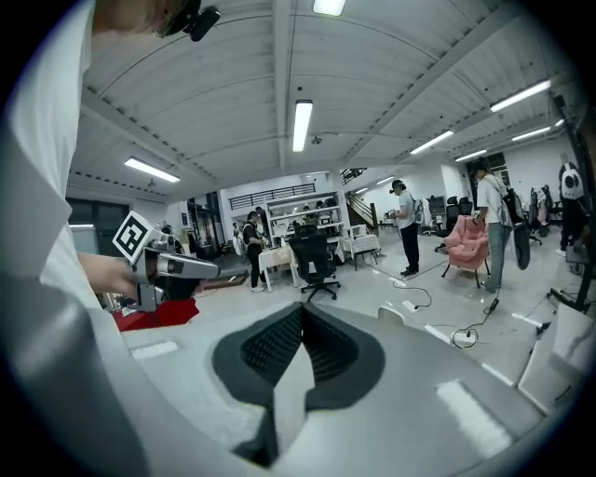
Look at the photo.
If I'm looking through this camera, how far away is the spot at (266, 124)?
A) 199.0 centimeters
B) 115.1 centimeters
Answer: A)
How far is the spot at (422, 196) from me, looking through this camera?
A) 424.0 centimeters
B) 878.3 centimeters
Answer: A)
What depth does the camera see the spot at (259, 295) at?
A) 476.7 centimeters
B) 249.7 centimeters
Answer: B)
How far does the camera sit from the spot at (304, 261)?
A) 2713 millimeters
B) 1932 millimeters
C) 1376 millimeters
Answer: B)
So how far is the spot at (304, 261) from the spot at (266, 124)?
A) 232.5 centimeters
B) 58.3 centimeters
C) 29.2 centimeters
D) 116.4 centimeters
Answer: A)
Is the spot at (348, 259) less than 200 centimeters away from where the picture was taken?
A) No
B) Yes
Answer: A)
